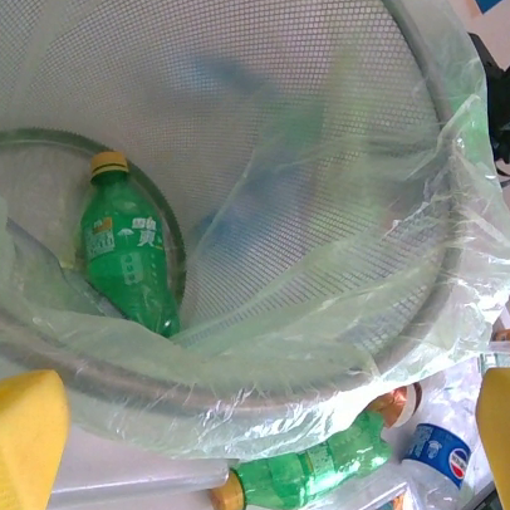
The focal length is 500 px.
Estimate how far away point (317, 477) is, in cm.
38.4
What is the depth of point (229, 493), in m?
0.37
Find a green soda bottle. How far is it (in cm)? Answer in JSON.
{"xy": [121, 227], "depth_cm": 37.8}
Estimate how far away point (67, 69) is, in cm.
34.5
